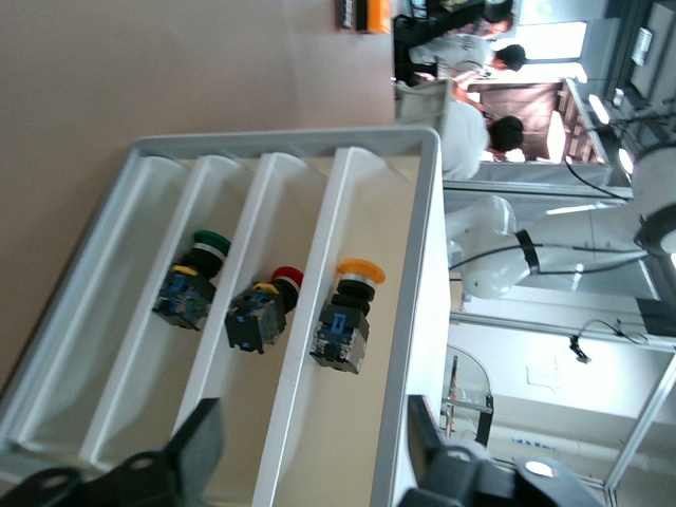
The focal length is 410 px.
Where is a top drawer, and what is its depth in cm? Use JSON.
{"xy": [364, 211], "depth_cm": 35.0}
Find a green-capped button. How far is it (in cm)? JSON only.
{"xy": [195, 279], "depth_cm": 31.9}
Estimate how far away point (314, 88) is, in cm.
77.6
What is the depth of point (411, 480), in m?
0.231
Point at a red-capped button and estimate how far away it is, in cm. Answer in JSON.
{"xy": [262, 306], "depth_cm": 29.3}
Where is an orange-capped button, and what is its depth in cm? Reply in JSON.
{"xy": [343, 311], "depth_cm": 28.9}
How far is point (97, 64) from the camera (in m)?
0.347
